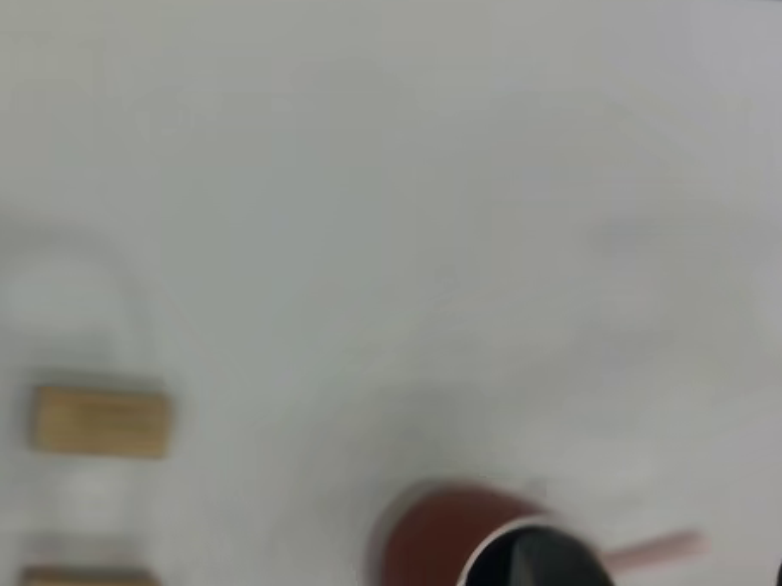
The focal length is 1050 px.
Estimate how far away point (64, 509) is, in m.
0.490
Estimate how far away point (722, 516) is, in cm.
58.1
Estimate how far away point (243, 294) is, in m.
0.512
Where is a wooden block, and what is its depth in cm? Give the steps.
Pixel: (105, 423)
Endpoints: (33, 418), (168, 426)
Apparent size = √((168 - 33)² + (426 - 418)²) = 135 px
Physical size ≈ 6.1 cm
Distance from the camera = focal length · physical size / apparent size = 1050 · 6.1 / 135 = 47.4 cm
